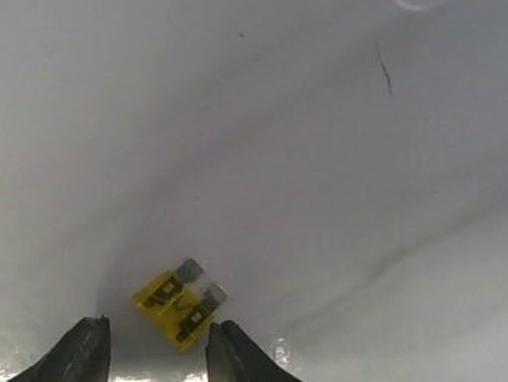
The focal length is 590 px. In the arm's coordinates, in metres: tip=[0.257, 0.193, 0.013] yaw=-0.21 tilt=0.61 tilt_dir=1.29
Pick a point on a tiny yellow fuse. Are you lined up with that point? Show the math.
Tiny yellow fuse: at (169, 298)
Going straight down, the gripper lands at: (145, 328)
Error right in the picture ≈ 0.006 m
Error up in the picture ≈ 0.009 m
Picture right, in the arm's axes = (cos(yaw), sin(yaw)) = (cos(-0.21), sin(-0.21)) = (0.978, -0.208)
Picture up, in the arm's axes = (-sin(yaw), cos(yaw)) = (0.208, 0.978)
Move = error right · picture right + error up · picture up = 0.006 · (0.978, -0.208) + 0.009 · (0.208, 0.978) = (0.008, 0.008) m
Target = tip + move = (0.257, 0.193) + (0.008, 0.008) = (0.265, 0.201) m
Distance to move = √(0.008² + 0.008²) = 0.011 m
Lined up (within 0.02 m)? 0.011 < 0.02, so yes
